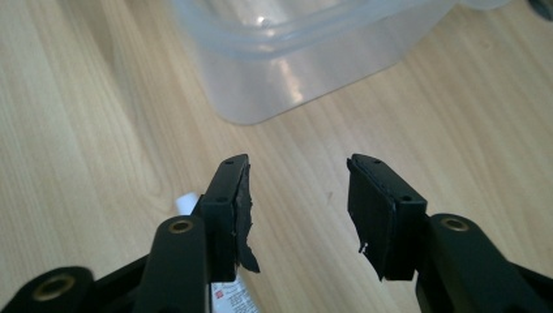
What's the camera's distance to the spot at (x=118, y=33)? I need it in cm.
21.2 cm.
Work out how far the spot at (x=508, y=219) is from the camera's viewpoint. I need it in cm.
21.3 cm.
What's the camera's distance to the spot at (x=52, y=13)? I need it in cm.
20.9 cm.
